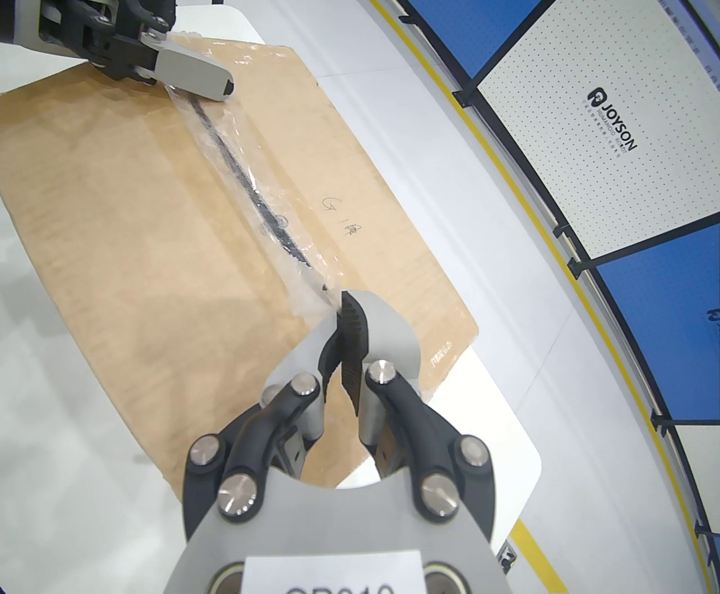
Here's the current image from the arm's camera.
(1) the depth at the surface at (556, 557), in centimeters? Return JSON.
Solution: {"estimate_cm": 119.2}
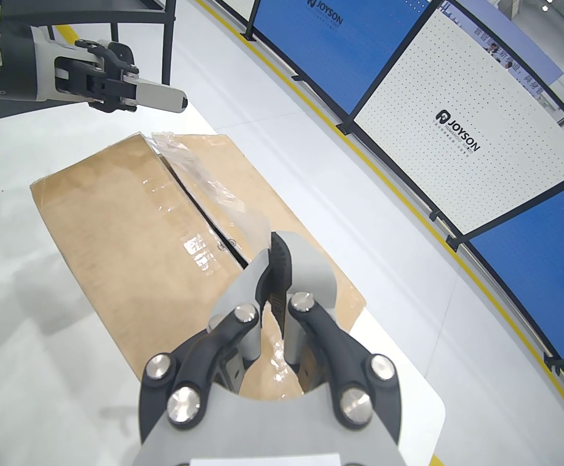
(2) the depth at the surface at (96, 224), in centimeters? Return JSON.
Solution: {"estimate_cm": 20.6}
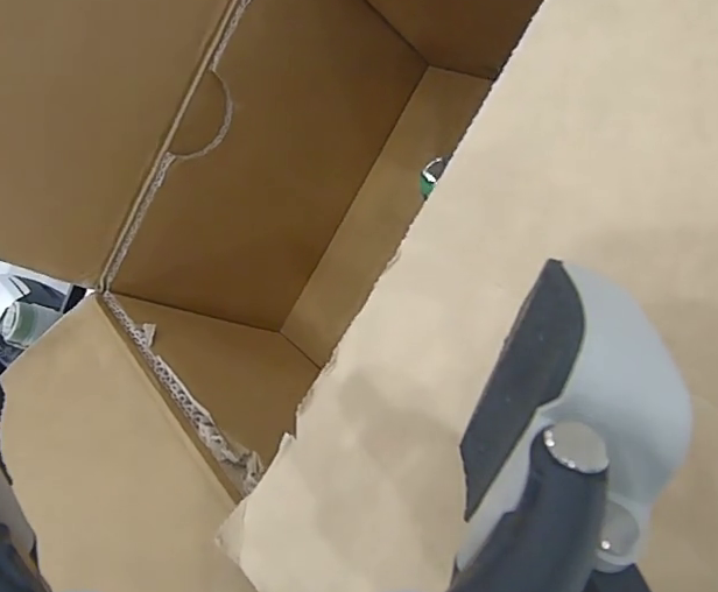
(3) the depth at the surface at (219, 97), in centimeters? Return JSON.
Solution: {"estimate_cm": 29.7}
